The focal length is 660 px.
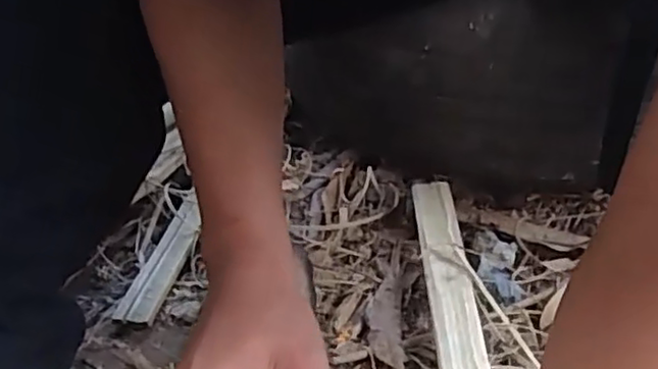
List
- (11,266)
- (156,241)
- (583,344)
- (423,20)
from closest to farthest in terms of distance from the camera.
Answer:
1. (583,344)
2. (11,266)
3. (423,20)
4. (156,241)

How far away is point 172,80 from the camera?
15.73 inches

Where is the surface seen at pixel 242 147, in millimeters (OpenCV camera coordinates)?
(-52, -22, 391)

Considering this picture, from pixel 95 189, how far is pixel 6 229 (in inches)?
2.64

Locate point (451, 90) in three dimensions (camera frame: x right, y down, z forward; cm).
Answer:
(10.3, -7.9, 55.6)

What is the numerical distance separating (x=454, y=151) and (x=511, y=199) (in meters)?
0.07

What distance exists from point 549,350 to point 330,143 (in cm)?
46.4

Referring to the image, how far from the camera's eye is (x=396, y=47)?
0.57 m

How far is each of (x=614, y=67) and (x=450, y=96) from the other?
0.13 meters

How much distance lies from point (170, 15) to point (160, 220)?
11.49 inches

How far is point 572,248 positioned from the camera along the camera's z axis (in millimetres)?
556

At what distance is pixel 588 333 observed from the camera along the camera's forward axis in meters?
0.26

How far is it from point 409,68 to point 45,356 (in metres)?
0.36

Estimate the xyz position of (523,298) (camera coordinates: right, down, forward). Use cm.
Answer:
(15.7, 9.1, 53.2)

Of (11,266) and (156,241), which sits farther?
(156,241)

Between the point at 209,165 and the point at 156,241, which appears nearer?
the point at 209,165

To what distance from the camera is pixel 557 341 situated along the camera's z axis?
0.27m

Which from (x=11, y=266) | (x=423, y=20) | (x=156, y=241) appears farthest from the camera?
(x=156, y=241)

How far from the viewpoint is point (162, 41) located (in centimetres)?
39.7

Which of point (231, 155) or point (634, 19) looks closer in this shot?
point (231, 155)

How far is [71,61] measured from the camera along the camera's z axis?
1.558 ft

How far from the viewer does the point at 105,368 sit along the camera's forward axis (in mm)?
503

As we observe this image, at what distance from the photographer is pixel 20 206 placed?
1.438 feet
